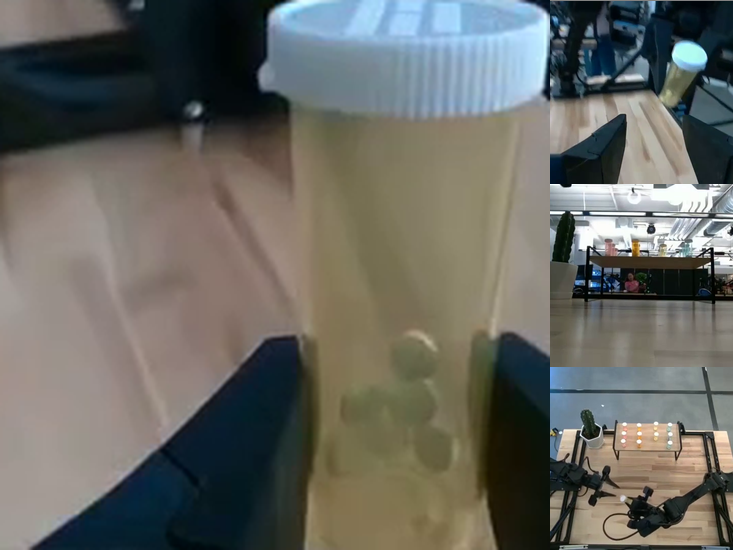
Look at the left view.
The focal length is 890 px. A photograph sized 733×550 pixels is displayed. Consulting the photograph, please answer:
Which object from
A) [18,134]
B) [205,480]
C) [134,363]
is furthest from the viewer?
[18,134]

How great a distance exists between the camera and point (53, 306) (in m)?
0.442

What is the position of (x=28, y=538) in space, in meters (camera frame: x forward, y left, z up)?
(0.368, 0.099, -0.106)

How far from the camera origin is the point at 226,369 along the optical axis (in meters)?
0.432

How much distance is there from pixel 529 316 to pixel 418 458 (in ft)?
1.294

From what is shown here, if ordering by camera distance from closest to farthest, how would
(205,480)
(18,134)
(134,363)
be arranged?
(205,480) → (134,363) → (18,134)

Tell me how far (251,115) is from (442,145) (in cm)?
47.4

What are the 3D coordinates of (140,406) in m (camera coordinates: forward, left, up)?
(0.412, 0.061, -0.060)

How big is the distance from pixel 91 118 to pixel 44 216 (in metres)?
0.070

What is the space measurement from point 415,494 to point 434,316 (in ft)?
0.076

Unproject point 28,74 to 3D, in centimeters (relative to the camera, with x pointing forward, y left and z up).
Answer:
(49.8, 13.8, 11.3)

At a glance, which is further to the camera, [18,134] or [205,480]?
[18,134]

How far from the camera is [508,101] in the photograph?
81 mm

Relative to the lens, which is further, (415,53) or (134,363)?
(134,363)

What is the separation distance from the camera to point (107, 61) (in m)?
0.535

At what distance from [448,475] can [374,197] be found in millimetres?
36

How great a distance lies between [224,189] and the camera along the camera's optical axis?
1.660ft

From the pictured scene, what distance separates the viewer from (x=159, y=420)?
40.9 cm

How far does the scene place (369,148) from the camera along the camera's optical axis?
8.3 centimetres

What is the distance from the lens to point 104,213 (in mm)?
483

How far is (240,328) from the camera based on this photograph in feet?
1.468

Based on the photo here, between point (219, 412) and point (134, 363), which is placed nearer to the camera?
point (219, 412)

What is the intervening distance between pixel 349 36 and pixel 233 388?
37mm
